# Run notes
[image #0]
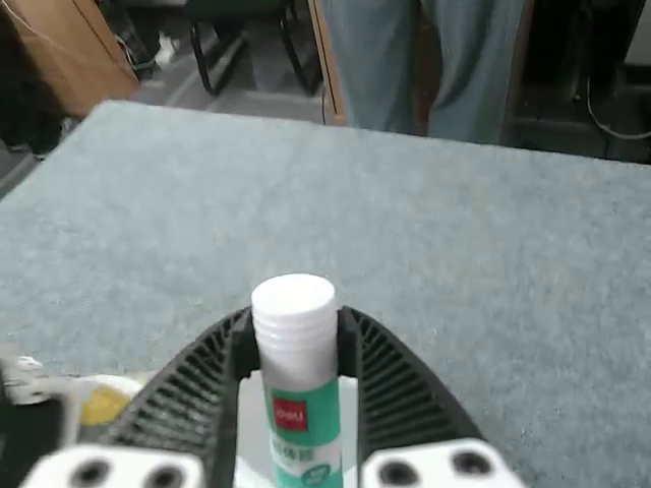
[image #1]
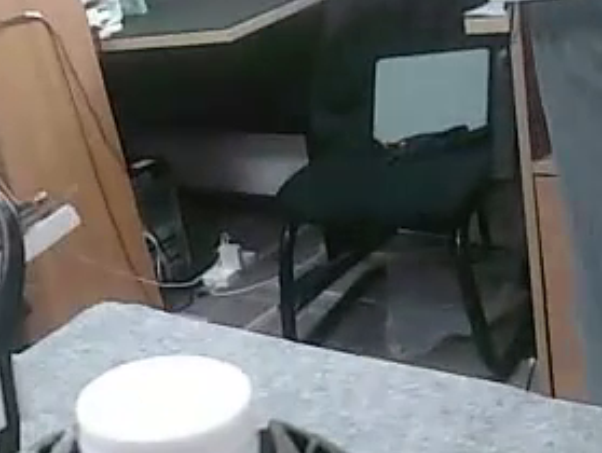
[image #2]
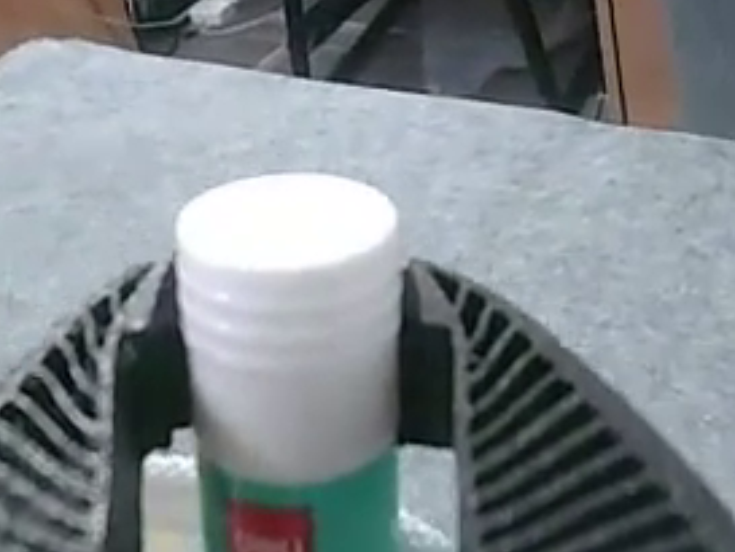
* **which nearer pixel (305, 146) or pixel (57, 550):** Pixel (57, 550).
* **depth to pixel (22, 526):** 9.7 cm.
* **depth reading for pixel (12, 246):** 56.4 cm.
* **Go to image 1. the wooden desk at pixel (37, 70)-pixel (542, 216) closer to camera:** Pixel (542, 216).
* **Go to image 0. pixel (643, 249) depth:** 40.5 cm.
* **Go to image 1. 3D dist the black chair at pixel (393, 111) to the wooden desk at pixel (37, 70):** 66.3 cm.
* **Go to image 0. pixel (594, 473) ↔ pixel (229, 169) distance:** 46.6 cm.
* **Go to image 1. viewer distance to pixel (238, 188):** 246.4 cm.
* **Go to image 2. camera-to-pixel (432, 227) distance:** 50.9 cm.
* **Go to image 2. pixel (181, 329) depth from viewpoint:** 12.4 cm.
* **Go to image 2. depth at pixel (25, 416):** 10.8 cm.
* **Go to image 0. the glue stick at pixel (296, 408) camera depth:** 12.3 cm.
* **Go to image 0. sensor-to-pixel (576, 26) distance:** 134.6 cm.
